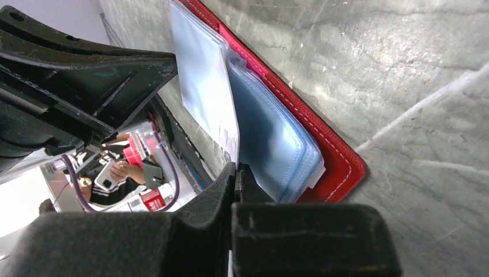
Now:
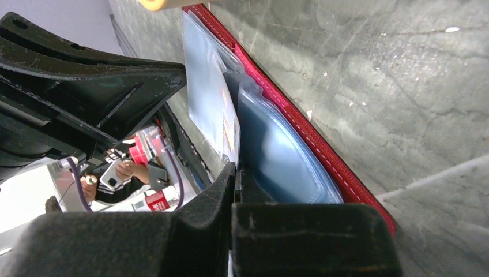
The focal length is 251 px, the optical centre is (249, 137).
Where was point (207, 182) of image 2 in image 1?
[203, 172]
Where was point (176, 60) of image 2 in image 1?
[167, 51]
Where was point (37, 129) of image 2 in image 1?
[37, 117]
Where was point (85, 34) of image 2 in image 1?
[76, 34]
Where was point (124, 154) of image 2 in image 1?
[118, 156]
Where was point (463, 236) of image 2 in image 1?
[417, 173]
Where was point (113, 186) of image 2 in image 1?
[108, 188]
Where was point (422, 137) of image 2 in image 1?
[381, 90]
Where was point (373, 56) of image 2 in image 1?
[338, 23]
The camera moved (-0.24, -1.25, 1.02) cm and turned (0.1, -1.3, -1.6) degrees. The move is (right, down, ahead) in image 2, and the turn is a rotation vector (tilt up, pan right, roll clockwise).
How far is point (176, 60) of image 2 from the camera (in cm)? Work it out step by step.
Match in image 1: (167, 51)
Lens distortion: small
Corrected for the turn = (167, 51) rotated by (-0.1, 1.3, 1.6) degrees = (176, 50)
Parallax in y = 50 - 60 = -10 px
Pixels from centre = 50 - 137 = -87 px
Depth = (focal length * move down - pixels from centre * move ahead) / parallax = (251 * (-1.25) - (-87) * 1.02) / (-10) = (-313.75 - (-88.74)) / (-10) = -225.01 / (-10) = 22.5 cm
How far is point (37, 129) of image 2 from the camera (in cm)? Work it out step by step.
Match in image 1: (37, 117)
Lens distortion: small
Corrected for the turn = (37, 117) rotated by (-0.1, 1.3, 1.6) degrees = (47, 112)
Parallax in y = 112 - 129 = -17 px
Pixels from centre = 112 - 137 = -25 px
Depth = (focal length * move down - pixels from centre * move ahead) / parallax = (251 * (-1.25) - (-25) * 1.02) / (-17) = (-313.75 - (-25.5)) / (-17) = -288.25 / (-17) = 17.0 cm
